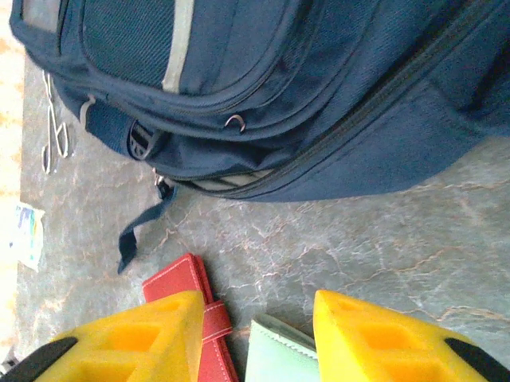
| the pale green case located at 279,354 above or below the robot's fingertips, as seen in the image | Below |
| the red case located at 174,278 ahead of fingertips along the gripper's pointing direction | 12 cm |
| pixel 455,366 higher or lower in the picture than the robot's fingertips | Lower |
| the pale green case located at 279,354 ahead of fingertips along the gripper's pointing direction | 5 cm |
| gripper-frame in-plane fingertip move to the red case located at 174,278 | Left 6 cm, down 9 cm |
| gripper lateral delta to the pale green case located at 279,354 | Right 1 cm |
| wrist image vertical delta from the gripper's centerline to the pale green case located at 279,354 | Down 9 cm |
